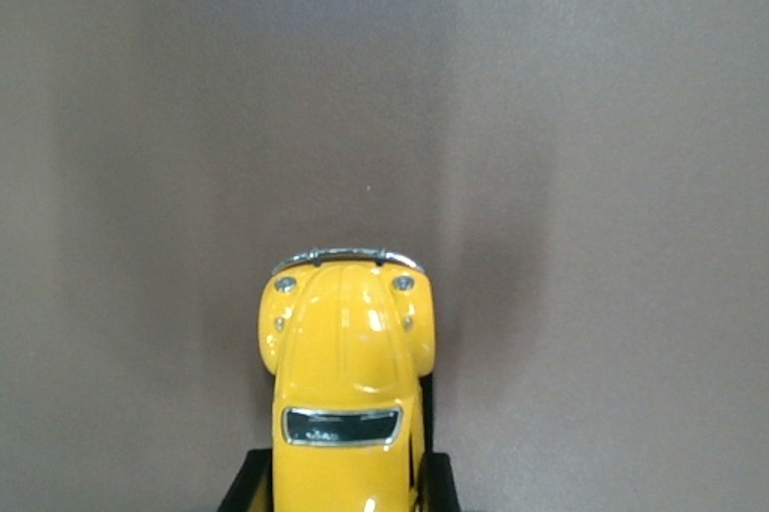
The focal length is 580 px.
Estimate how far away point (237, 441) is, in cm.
17.4
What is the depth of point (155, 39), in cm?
15.7
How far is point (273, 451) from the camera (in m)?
0.148
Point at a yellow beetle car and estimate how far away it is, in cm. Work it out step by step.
Pixel: (345, 312)
Edges: (273, 438), (423, 438)
Size in pixels = 423 − 273 = 150 px
Physical size ≈ 3.9 cm
Distance = focal length × physical size ÷ size in pixels = 580 × 3.9 ÷ 150 = 15.1 cm
